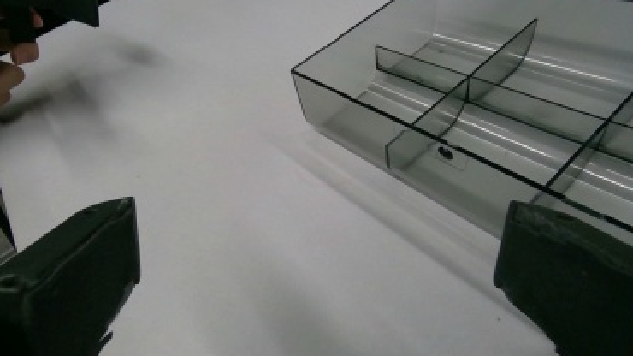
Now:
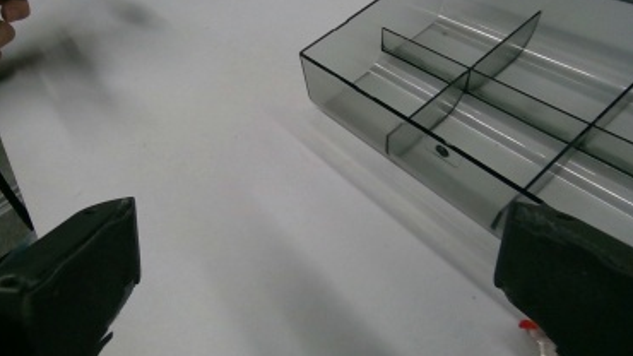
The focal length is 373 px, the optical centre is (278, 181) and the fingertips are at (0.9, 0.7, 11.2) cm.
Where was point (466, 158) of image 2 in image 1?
[473, 157]
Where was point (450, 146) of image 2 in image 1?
[454, 147]
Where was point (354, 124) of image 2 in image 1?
[353, 140]
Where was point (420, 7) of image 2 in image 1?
[413, 28]
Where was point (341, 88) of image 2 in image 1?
[338, 103]
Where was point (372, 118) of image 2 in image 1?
[371, 134]
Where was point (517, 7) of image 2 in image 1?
[512, 19]
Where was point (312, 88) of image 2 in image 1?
[307, 107]
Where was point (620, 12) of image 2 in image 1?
[620, 11]
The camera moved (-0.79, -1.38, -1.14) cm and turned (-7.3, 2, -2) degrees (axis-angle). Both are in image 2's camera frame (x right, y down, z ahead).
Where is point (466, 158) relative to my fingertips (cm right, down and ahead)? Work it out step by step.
In image 1: (473, 157)
Lens distortion: small
Without the rotation = (473, 157) rotated by (7.3, -2, 2) degrees = (461, 116)
Disparity in y = 116 - 158 = -42 px
Pixels from centre = 116 - 181 = -65 px
Depth = (focal length * move down - pixels from centre * move ahead) / disparity = (373 * (-1.38) - (-65) * (-1.14)) / (-42) = (-514.74 - 74.1) / (-42) = -588.84 / (-42) = 14.0 cm
Right of the camera = (x - centre x) * depth / focal length = (466 - 278) * 14.0 / 373 = 7.1 cm
Down from the camera = (y - centre y) * depth / focal length = (158 - 181) * 14.0 / 373 = -0.9 cm
Offset = (right, down, depth) - fingertips = (7.1, -0.9, 14.0) - (0.9, 0.7, 11.2) = (6.2, -1.6, 2.8) cm
If I closed now, would that point be between the fingertips? no
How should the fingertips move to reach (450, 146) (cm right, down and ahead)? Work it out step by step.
In image 1: (454, 147)
Lens distortion: small
Without the rotation = (454, 147) rotated by (7.3, -2, 2) degrees = (443, 105)
Disparity in y = 105 - 146 = -41 px
Pixels from centre = 105 - 181 = -76 px
Depth = (focal length * move down - pixels from centre * move ahead) / disparity = (373 * (-1.38) - (-76) * (-1.14)) / (-41) = (-514.74 - 86.64) / (-41) = -601.38 / (-41) = 14.7 cm
Right of the camera = (x - centre x) * depth / focal length = (450 - 278) * 14.7 / 373 = 6.8 cm
Down from the camera = (y - centre y) * depth / focal length = (146 - 181) * 14.7 / 373 = -1.4 cm
Offset = (right, down, depth) - fingertips = (6.8, -1.4, 14.7) - (0.9, 0.7, 11.2) = (5.9, -2.1, 3.5) cm
If I closed now, would that point be between the fingertips? no
